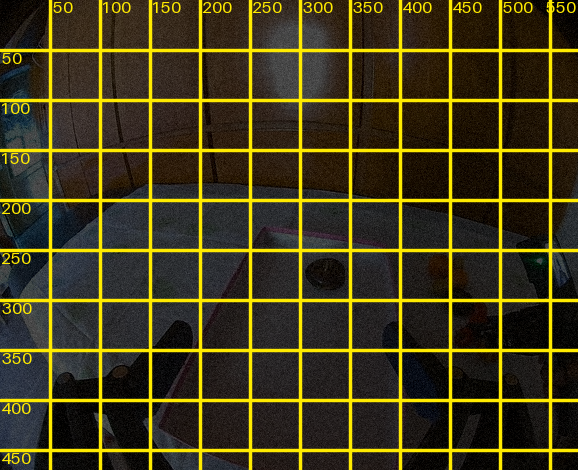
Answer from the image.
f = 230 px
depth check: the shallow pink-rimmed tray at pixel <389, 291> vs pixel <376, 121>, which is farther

Pixel <376, 121>.

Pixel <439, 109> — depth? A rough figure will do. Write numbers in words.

Thirty-eight centimetres.

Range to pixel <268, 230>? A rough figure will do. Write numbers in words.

Thirty-five centimetres.

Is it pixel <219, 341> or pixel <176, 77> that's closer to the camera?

Pixel <219, 341>.

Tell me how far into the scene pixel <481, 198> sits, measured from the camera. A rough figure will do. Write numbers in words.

Forty-five centimetres.

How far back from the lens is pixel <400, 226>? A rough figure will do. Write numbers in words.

Forty-two centimetres.

